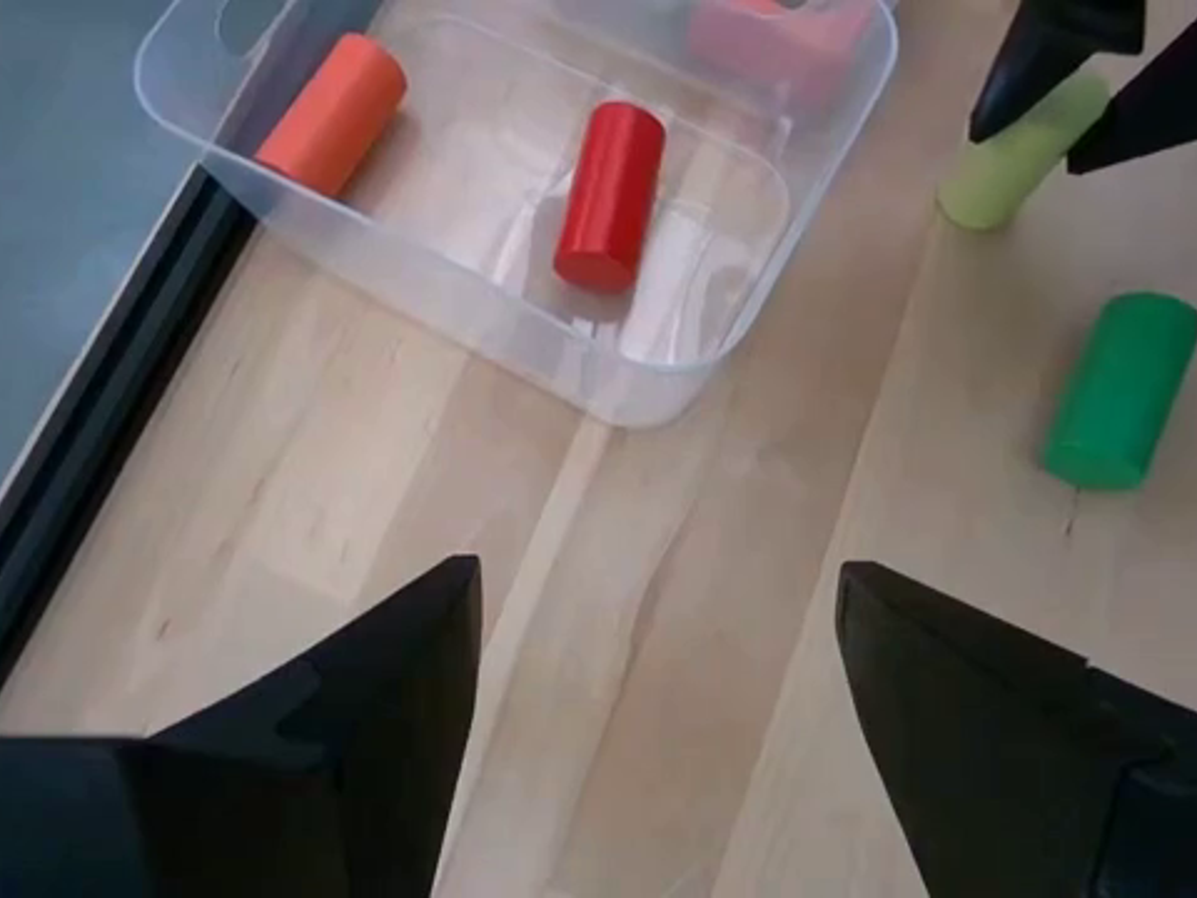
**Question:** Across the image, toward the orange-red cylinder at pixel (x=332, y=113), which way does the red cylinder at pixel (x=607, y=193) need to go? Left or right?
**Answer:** left

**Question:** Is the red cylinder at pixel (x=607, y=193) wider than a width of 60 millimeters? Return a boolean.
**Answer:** false

